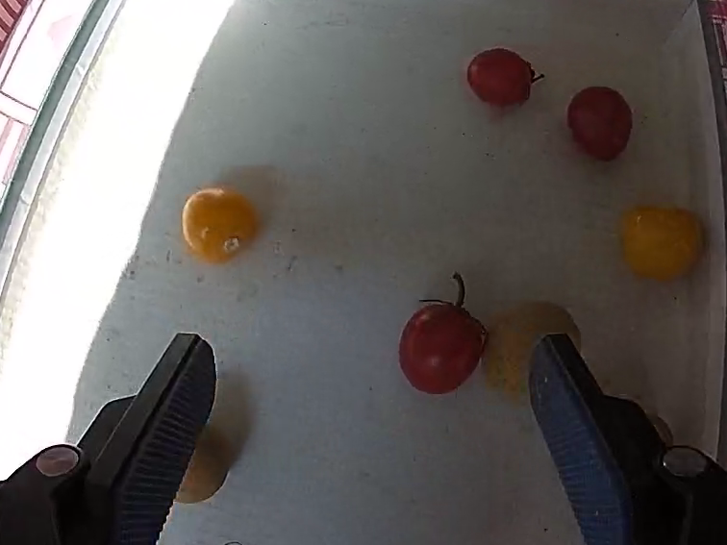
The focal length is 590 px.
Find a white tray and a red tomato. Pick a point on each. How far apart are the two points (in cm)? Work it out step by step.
White tray: pixel (282, 55), depth ≈ 20.5 cm
Red tomato: pixel (597, 111), depth ≈ 17.6 cm
Offset across the image ≈ 10.5 cm
Depth offset = 20.5 - 17.6 = 2.9 cm
Straight-line distance = sqrt(offset across the image^2 + depth offset^2) = sqrt(10.5^2 + 2.9^2) = 10.9 cm
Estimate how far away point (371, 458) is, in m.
0.152
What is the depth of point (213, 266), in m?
0.174
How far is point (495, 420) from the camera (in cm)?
15.6
